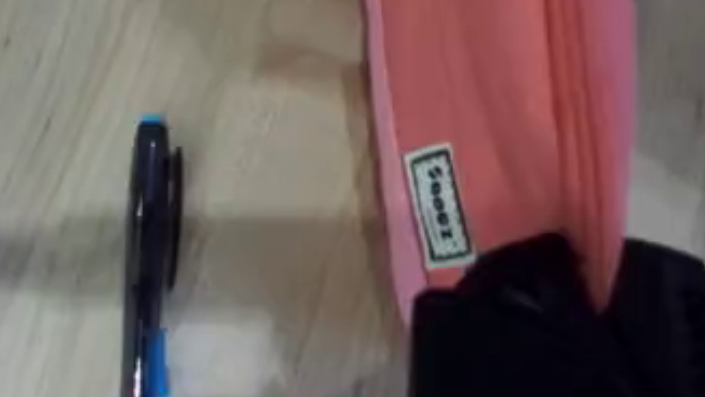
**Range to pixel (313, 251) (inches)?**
I'd estimate 10.7 inches.

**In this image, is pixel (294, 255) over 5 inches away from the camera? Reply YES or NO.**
YES.

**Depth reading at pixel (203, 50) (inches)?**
It's roughly 10.9 inches from the lens.

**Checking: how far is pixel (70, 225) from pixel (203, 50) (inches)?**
My estimate is 2.9 inches.

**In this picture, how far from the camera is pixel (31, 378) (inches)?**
Somewhere near 10.0 inches.

